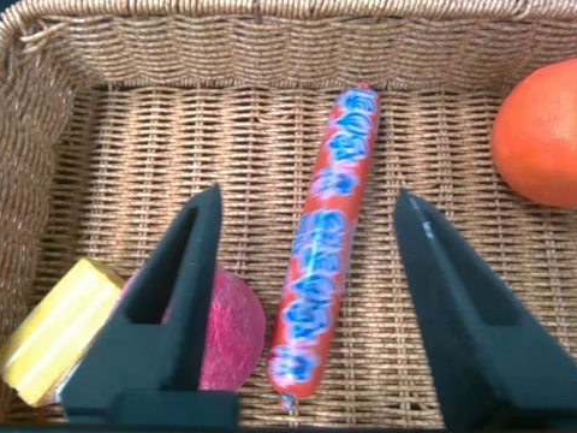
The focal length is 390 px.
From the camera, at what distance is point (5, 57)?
18.7 centimetres

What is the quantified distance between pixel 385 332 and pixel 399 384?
1.06 inches

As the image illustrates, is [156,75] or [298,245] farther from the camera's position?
[156,75]

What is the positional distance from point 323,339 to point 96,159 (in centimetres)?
17.2

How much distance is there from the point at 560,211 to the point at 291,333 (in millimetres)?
174

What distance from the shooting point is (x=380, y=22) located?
20.5 centimetres

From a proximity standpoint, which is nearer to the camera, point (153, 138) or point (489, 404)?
point (489, 404)

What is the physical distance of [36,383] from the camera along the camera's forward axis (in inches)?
6.99

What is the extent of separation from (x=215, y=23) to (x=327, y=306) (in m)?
0.157

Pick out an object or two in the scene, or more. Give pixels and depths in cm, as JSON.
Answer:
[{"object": "orange-red sausage stick", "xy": [326, 241], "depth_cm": 19.9}]

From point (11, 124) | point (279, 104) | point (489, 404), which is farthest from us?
point (279, 104)

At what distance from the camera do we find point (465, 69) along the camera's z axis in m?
0.235

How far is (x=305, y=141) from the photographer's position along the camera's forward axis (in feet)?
0.795

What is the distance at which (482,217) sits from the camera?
23.0 centimetres

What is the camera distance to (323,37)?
0.214 metres

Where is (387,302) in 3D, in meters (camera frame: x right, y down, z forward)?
(0.055, 0.048, 0.217)

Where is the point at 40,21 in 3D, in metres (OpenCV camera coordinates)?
(-0.127, -0.100, 0.196)

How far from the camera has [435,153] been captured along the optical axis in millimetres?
241
